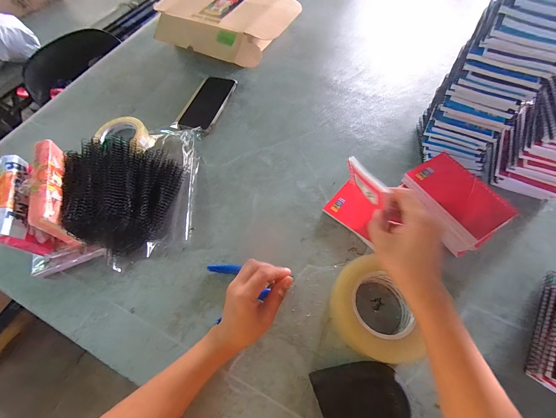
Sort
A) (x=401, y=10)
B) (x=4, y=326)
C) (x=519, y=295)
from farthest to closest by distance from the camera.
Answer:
(x=4, y=326) > (x=401, y=10) > (x=519, y=295)

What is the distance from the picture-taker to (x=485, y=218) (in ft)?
1.15

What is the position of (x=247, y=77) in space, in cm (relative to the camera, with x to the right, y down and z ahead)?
(-7.7, -33.7, 66.0)

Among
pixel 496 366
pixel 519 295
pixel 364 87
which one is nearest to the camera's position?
pixel 496 366

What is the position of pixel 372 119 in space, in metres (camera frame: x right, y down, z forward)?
(0.205, -0.194, 0.559)

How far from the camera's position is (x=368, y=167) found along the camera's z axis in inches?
19.30

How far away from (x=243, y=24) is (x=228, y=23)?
38mm

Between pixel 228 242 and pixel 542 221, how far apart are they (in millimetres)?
518

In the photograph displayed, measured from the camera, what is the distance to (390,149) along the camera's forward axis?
0.51 metres

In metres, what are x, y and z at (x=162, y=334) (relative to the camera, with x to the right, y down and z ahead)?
(-0.167, 0.182, 0.375)

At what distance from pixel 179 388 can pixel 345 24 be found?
942 millimetres

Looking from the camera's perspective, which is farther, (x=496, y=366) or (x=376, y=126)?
(x=376, y=126)

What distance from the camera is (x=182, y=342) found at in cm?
37.1

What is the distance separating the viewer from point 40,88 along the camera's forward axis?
1.01 meters

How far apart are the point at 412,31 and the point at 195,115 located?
0.62 m

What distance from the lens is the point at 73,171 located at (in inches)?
16.81

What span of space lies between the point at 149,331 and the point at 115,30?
61.49 inches

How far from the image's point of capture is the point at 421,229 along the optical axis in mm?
256

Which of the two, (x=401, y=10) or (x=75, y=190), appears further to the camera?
(x=401, y=10)

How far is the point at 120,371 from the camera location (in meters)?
0.36

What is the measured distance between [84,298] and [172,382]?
219mm

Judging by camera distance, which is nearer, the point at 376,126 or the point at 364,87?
the point at 376,126
